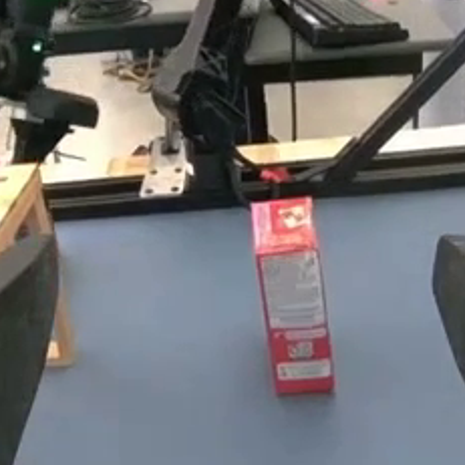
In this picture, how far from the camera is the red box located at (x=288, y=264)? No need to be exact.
approx. 16 in
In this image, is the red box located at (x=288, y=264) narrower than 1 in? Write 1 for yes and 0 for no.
0
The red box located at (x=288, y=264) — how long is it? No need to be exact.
approx. 5 in
